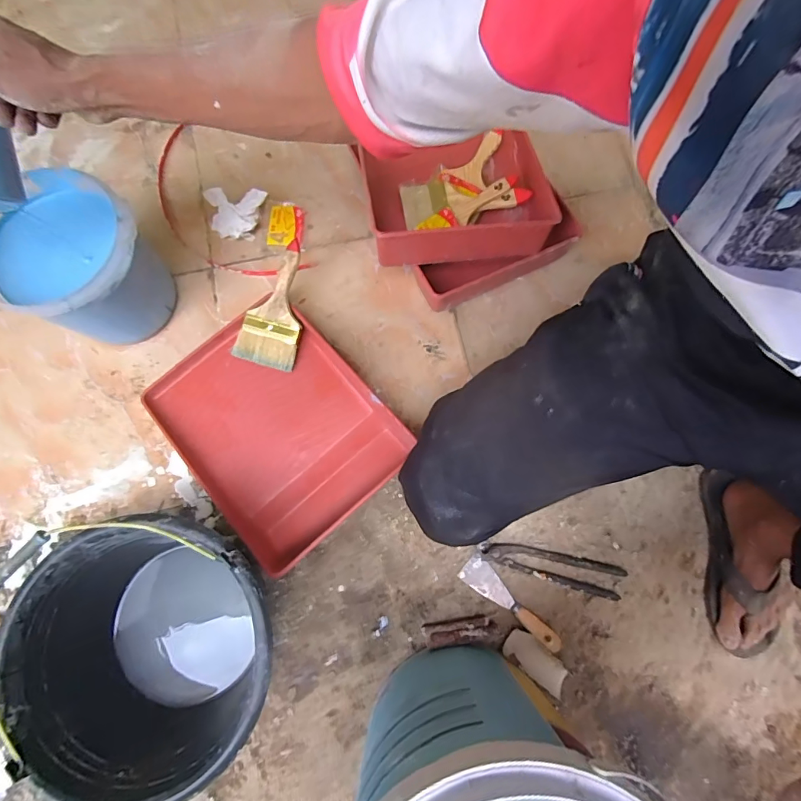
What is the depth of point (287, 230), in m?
0.786
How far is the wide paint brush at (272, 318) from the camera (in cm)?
69.7
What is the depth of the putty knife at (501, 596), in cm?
66.0
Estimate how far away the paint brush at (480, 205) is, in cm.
68.7
